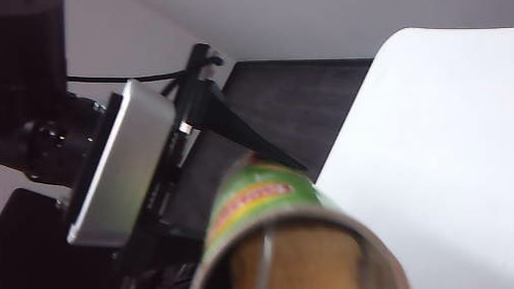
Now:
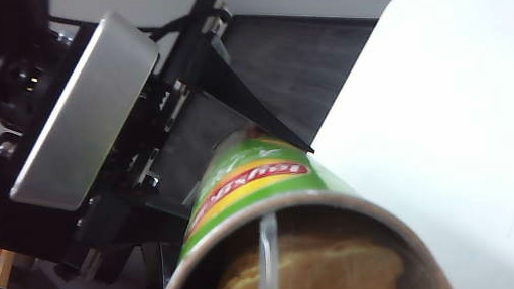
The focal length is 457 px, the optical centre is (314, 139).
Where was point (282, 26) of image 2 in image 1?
[284, 69]
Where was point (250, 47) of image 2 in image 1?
[254, 91]
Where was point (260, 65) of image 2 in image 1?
[264, 108]
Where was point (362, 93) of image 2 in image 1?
[359, 135]
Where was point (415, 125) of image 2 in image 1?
[410, 164]
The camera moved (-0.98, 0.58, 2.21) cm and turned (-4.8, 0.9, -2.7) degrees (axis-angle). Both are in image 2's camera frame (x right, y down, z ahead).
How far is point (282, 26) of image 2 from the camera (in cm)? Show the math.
In image 1: (284, 69)
Lens distortion: small
Without the rotation = (284, 69) rotated by (4.8, -0.9, 2.7) degrees = (281, 28)
Parallax in y = 28 - 26 = 2 px, too small to triangulate
Estimated depth: about 268.2 cm
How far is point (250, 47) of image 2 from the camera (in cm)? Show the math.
In image 1: (254, 91)
Lens distortion: small
Without the rotation = (254, 91) rotated by (4.8, -0.9, 2.7) degrees = (249, 49)
Parallax in y = 49 - 47 = 2 px, too small to triangulate
Estimated depth: about 294.0 cm
